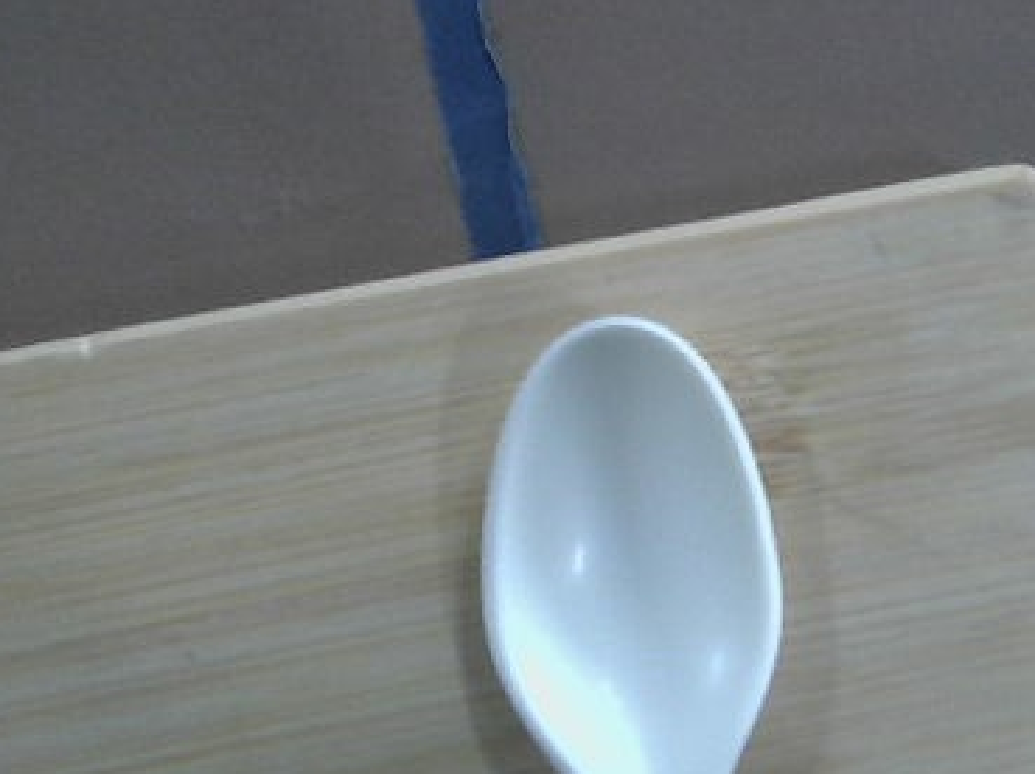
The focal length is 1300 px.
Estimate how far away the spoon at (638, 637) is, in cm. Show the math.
Physical size ≈ 3.3 cm
Edges: (489, 637), (778, 637)
Apparent size = 778 − 489 = 289 px
Distance from the camera = focal length × physical size / apparent size = 1300 × 3.3 / 289 = 14.8 cm
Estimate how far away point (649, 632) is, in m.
0.149
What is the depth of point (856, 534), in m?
0.160
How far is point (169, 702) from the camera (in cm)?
15.2
